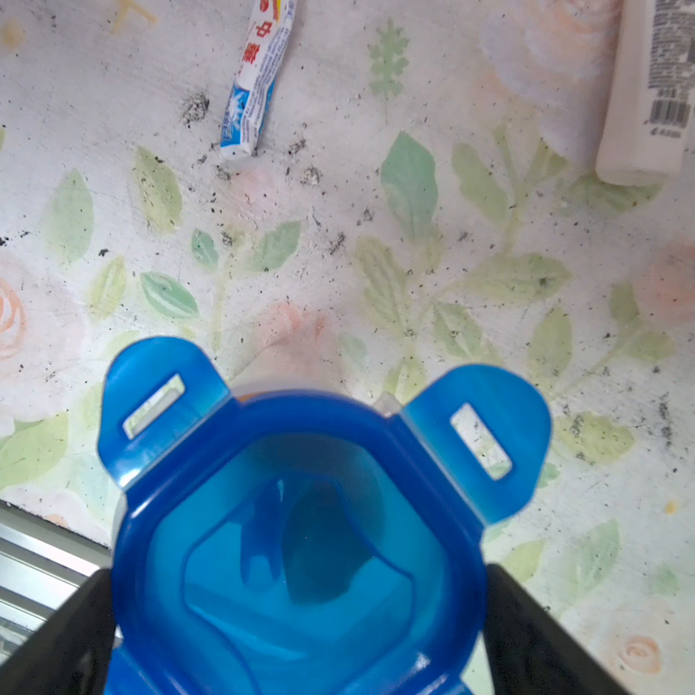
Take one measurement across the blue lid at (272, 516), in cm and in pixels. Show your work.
Physical size ≈ 8.7 cm
Opposite edges: (125, 516), (508, 516)
Size in pixels = 508 - 125 = 383 px
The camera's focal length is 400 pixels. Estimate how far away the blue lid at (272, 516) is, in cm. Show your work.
Depth = focal length · physical size / size in pixels = 400 · 8.7 / 383 = 9.1 cm
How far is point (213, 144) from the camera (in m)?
0.216
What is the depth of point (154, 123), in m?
0.214
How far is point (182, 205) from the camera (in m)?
0.220
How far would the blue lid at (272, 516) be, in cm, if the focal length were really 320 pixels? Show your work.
Depth = focal length · physical size / size in pixels = 320 · 8.7 / 383 = 7.3 cm
